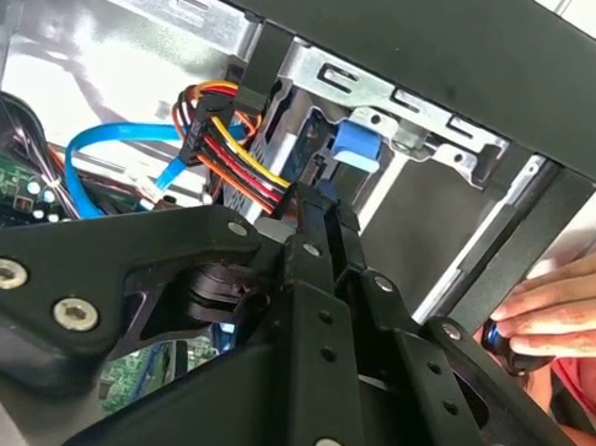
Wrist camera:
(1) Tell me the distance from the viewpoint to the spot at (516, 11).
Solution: 5.6 in
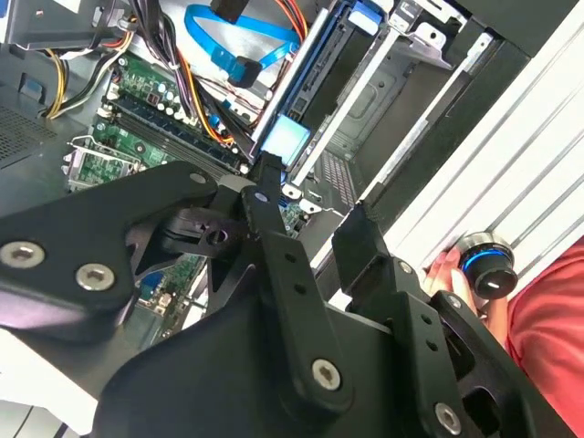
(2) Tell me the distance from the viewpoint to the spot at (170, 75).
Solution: 13.6 in
